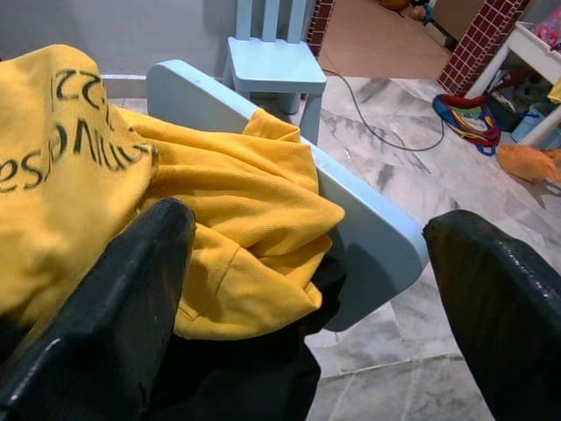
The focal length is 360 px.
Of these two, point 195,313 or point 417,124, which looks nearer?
point 195,313

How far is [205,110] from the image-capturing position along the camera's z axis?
375mm

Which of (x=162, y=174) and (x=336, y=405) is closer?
(x=162, y=174)

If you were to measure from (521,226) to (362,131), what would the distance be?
67.1 cm

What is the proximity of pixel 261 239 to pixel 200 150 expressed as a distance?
8.3 cm

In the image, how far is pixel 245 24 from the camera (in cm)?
114.2

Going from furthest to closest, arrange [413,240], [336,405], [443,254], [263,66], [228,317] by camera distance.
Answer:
1. [263,66]
2. [336,405]
3. [413,240]
4. [228,317]
5. [443,254]

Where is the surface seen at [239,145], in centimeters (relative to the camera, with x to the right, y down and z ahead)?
(-3.3, -5.3, 29.8)

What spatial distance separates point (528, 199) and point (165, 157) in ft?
5.032

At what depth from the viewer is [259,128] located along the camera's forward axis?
0.333 meters

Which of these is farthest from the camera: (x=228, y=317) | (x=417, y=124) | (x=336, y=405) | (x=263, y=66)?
(x=417, y=124)

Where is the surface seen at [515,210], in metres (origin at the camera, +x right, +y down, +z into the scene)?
(0.879, 0.008, 1.314)

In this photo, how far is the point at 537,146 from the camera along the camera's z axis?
143.3 cm

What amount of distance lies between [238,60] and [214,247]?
97.5cm

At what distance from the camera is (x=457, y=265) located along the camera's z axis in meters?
0.085

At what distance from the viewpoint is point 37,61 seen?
215mm

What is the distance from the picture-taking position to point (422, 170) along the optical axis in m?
1.346

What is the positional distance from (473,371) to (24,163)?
0.223 m

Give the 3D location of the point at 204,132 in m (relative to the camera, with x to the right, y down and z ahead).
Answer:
(-0.060, -0.062, 0.291)

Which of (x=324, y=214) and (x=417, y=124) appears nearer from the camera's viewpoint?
(x=324, y=214)

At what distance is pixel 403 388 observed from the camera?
0.859 meters

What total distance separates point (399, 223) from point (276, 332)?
146 mm

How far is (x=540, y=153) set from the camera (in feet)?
4.448
